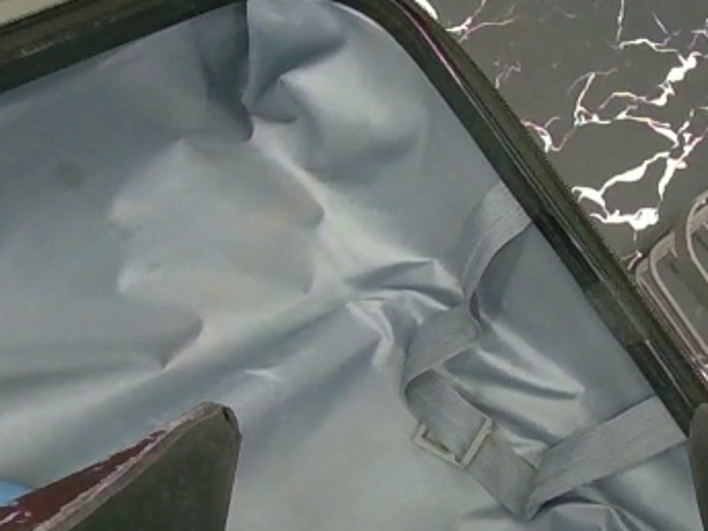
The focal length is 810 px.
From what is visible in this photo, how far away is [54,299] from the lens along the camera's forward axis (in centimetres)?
36.3

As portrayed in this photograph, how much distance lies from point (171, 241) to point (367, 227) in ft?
0.300

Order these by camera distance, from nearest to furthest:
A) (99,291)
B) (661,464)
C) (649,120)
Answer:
(661,464)
(99,291)
(649,120)

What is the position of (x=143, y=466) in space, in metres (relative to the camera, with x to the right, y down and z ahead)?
(-0.029, 0.028, 0.115)

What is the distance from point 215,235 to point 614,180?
237mm

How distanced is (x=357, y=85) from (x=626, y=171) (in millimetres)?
195

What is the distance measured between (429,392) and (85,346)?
0.504 feet

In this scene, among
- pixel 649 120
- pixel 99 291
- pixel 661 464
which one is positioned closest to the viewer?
pixel 661 464

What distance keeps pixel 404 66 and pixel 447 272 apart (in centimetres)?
9.6

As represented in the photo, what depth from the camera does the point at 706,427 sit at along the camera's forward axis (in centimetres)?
13.3

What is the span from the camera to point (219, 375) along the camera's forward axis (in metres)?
0.382

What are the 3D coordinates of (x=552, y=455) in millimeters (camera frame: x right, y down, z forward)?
(91, 87, 358)

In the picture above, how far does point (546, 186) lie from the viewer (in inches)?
12.67

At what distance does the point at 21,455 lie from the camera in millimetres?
361

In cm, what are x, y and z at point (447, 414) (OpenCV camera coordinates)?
(4.4, 7.1, 37.6)

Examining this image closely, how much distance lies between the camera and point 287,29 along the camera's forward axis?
35.9cm

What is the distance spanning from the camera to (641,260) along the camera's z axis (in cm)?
45.5

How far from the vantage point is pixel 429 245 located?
0.389 metres

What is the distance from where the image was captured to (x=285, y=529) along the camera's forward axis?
1.217ft

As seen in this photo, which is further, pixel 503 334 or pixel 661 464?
pixel 503 334

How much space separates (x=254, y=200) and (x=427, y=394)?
0.408ft

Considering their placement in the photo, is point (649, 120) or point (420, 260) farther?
point (649, 120)
